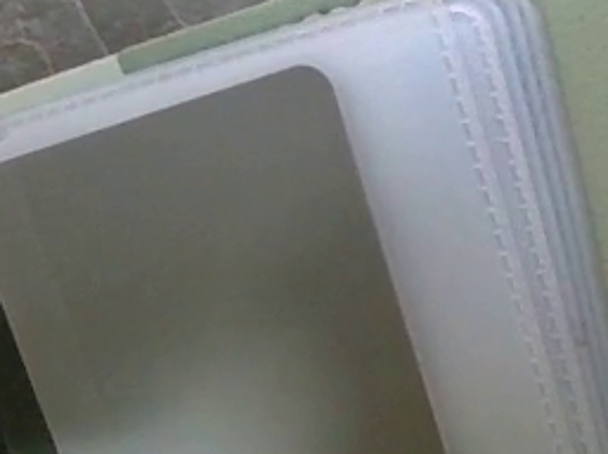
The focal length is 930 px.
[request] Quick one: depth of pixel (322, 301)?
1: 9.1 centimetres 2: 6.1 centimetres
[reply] 1
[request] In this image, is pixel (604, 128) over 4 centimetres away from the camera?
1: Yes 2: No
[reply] 1
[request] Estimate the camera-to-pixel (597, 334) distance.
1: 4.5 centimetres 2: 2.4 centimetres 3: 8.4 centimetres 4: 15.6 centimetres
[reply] 3
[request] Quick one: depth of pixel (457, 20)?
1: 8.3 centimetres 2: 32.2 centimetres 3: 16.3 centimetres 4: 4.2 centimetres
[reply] 1
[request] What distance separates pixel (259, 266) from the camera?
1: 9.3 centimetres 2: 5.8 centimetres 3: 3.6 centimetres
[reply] 1
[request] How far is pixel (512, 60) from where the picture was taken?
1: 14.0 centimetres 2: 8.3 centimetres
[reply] 2
